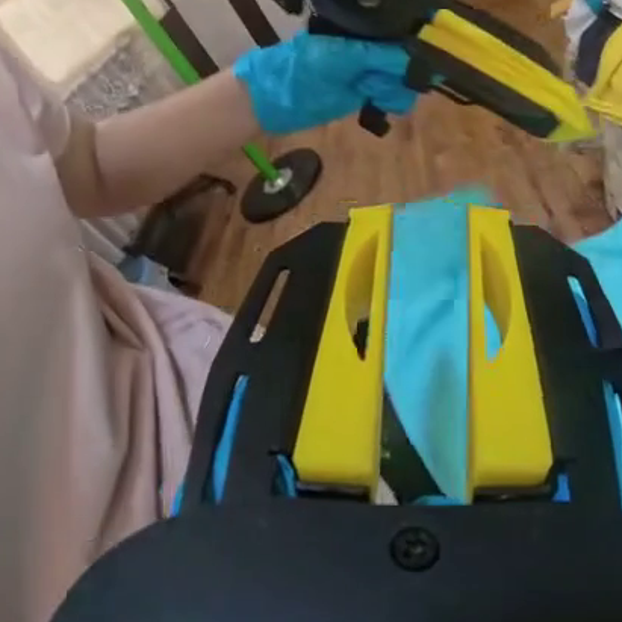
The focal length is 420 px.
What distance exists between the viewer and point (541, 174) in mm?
1166

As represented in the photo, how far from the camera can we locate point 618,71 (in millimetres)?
428

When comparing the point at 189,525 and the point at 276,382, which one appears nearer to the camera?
the point at 189,525

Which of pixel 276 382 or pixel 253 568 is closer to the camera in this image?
pixel 253 568

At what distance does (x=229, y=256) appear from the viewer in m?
1.934

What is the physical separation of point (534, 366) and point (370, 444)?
0.032 meters

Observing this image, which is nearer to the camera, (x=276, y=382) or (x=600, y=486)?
(x=600, y=486)

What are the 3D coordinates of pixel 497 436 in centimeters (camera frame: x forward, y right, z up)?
(6.4, 2.9, -2.2)

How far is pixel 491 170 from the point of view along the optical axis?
4.268 ft

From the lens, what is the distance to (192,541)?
0.056 m

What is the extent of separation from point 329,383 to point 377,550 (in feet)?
0.104

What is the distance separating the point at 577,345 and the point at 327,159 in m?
1.985

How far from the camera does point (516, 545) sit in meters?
0.048

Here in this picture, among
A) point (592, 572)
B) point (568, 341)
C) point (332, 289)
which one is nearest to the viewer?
point (592, 572)

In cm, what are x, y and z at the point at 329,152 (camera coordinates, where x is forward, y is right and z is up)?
(194.6, 6.9, 75.4)

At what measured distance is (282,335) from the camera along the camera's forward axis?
86 millimetres

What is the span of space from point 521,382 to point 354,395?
0.029m

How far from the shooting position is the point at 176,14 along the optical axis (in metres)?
2.581

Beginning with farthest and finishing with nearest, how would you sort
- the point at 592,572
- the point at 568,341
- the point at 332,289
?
the point at 332,289 > the point at 568,341 > the point at 592,572

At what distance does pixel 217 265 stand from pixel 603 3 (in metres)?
1.777

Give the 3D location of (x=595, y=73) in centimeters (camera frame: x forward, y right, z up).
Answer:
(48.8, 43.9, 36.1)

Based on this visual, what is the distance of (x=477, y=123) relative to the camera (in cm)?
144.9
